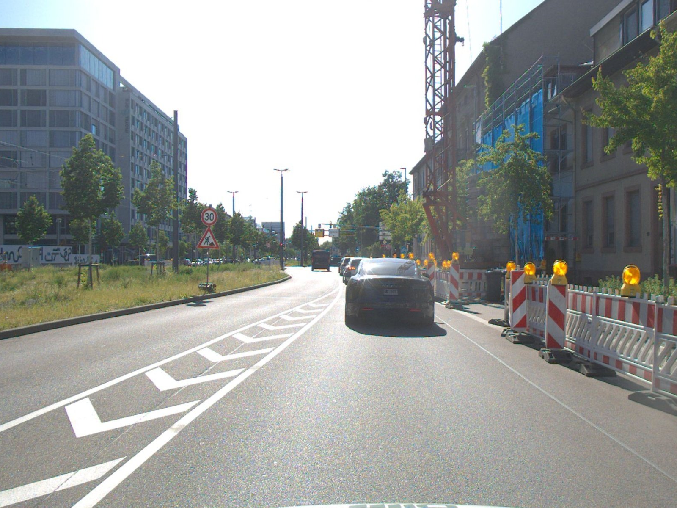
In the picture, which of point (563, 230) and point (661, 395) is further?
point (563, 230)

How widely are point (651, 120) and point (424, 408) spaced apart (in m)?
10.7

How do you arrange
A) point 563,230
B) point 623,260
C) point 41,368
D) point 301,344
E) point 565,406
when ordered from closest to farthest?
point 565,406 → point 41,368 → point 301,344 → point 623,260 → point 563,230

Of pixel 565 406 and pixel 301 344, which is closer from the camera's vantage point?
pixel 565 406

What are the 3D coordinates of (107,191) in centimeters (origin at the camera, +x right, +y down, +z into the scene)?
(-876, -224, 2633)

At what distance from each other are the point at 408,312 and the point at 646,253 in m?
13.7

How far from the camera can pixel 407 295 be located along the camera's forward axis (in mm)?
14265

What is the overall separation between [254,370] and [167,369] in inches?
45.2

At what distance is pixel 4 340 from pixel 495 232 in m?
20.2

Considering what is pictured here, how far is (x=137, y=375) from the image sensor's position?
8676 mm

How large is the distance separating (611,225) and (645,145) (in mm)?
13361

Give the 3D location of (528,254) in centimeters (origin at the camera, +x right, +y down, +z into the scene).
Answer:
(918, 2, 3261)

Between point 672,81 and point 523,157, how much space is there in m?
13.2

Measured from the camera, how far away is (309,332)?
44.4ft

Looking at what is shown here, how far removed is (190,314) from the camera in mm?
17111

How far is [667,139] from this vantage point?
47.5ft

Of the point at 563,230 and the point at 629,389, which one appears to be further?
the point at 563,230

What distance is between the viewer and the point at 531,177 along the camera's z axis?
2591cm

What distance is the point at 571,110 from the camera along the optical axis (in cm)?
3100

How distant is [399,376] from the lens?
28.6ft

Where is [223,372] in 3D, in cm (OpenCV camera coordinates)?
(-150, 147, 897)

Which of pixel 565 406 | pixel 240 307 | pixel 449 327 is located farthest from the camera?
pixel 240 307

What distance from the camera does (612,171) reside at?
1052 inches
